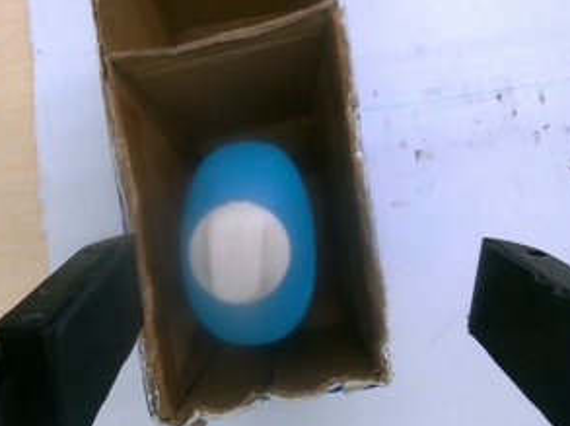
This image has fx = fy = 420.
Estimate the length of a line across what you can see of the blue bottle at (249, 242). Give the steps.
True size ≈ 8.0 cm
Opposite edges: (249, 142), (249, 343)
Size in the image = 343 - 142 = 201 px
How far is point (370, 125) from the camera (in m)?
0.327
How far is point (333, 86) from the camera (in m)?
0.188
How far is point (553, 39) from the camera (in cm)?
32.1
